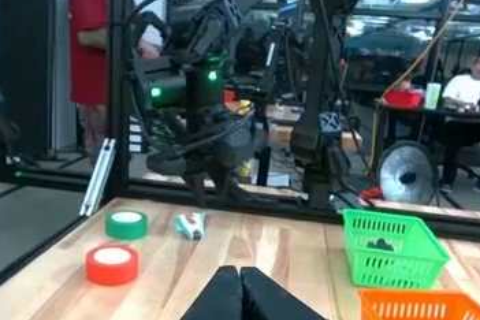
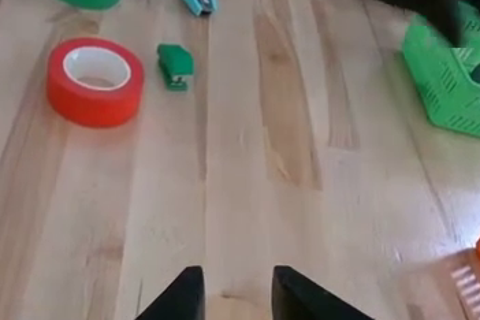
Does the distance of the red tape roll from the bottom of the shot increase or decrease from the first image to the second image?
increase
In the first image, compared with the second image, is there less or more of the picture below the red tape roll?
less
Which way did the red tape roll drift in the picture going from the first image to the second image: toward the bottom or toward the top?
toward the top
